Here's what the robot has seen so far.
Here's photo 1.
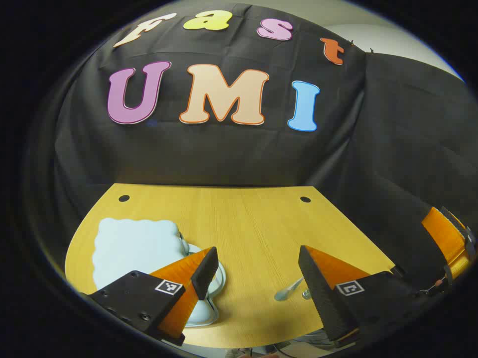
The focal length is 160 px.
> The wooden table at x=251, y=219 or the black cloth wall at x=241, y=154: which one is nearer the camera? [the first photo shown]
The wooden table.
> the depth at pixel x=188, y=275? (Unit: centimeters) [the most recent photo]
8.8 cm.
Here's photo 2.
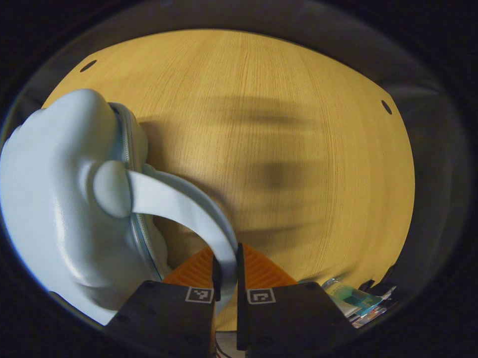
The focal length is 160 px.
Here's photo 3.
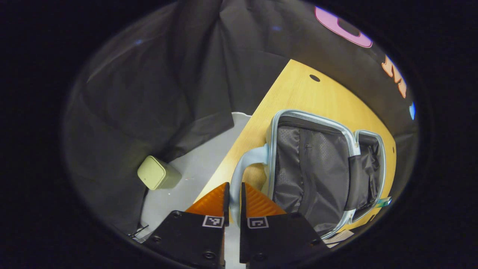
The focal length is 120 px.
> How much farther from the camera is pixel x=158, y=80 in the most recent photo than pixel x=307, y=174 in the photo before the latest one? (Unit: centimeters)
18.0 cm.
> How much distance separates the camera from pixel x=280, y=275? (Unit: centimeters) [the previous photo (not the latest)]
7.6 cm.
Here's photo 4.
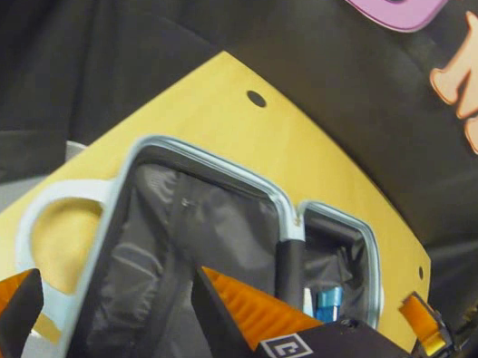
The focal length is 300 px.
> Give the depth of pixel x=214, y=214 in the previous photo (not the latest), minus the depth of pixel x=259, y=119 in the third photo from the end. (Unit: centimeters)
-11.0 cm.
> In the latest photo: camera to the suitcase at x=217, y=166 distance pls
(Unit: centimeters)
33.8 cm.
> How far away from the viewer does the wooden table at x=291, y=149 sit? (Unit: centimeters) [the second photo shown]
18.5 cm.
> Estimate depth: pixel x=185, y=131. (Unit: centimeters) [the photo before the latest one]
76.6 cm.
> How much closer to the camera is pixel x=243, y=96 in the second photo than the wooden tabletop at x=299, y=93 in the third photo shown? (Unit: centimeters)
15.5 cm.
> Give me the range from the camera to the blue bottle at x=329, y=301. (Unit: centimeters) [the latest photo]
41.1 cm.
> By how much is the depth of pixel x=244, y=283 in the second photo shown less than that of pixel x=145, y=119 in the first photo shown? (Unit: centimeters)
43.9 cm.
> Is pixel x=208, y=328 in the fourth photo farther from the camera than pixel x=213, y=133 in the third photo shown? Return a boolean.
False
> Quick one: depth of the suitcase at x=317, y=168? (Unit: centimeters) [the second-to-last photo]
18.6 cm.
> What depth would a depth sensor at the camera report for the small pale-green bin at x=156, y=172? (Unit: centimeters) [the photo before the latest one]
55.3 cm.
